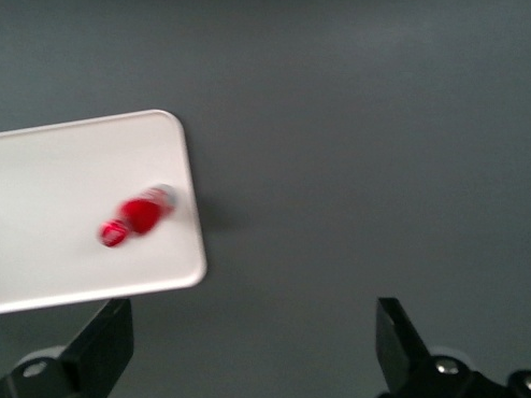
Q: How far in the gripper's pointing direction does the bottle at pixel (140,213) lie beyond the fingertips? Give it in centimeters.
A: 34.6
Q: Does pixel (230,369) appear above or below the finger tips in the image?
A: below
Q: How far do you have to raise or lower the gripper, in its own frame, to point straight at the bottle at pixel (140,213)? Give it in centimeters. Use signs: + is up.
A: -5.3
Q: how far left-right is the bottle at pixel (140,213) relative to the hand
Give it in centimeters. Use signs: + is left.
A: 15.8
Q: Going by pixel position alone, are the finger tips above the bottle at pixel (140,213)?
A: no
